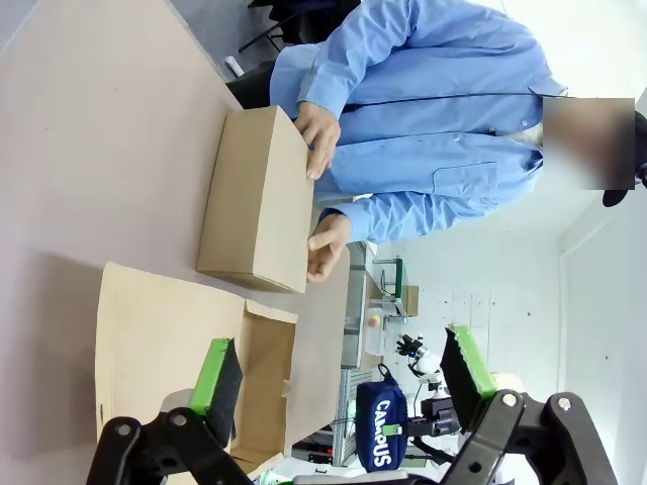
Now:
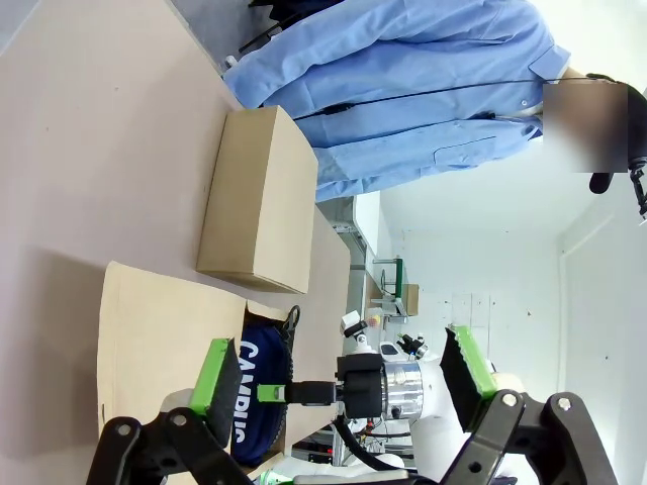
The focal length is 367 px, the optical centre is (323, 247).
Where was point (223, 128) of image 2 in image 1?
[223, 129]
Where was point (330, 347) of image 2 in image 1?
[329, 346]
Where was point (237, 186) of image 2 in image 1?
[236, 186]
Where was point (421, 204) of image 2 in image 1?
hidden
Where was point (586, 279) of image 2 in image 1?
[586, 279]
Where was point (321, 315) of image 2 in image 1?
[321, 316]
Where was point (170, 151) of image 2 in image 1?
[169, 151]
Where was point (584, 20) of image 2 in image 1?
[584, 20]
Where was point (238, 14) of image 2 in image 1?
[238, 15]
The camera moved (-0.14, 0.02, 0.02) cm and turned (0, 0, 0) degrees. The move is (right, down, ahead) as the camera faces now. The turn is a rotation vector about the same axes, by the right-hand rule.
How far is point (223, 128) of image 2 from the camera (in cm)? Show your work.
Same point in image 1: (223, 129)
Lens distortion: too large to triangulate
Depth ≈ 51.0 cm
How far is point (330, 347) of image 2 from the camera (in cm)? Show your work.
Same point in image 1: (329, 346)
Lens distortion: small
With the camera's turn undone = (329, 346) rotated by (0, 0, 0) degrees = (329, 346)
Parallax in x = 329 - 330 = -1 px, too small to triangulate
Depth ≈ 105.1 cm
